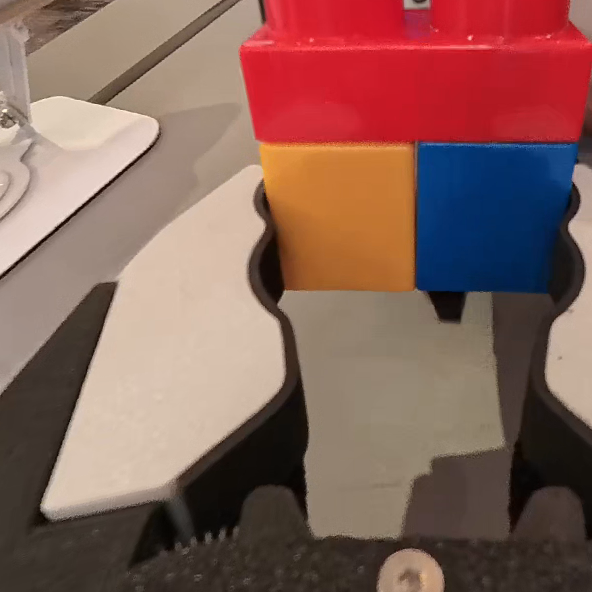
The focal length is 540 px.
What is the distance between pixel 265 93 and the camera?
0.099 meters

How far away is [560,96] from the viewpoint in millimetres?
87

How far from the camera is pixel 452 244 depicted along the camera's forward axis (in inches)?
4.40

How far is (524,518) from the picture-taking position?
0.191ft

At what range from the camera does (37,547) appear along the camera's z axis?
68mm

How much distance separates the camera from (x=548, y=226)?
0.341 ft

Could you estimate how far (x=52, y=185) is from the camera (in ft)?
1.279
